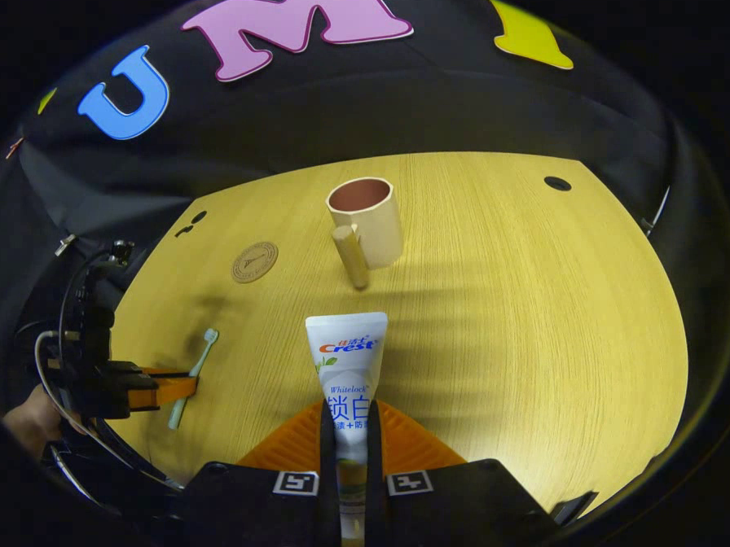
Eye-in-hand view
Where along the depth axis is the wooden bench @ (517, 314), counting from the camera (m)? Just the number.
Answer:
0.237
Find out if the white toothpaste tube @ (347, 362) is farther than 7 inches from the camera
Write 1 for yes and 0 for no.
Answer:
0
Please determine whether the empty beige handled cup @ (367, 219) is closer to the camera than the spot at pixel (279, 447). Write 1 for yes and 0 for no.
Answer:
0
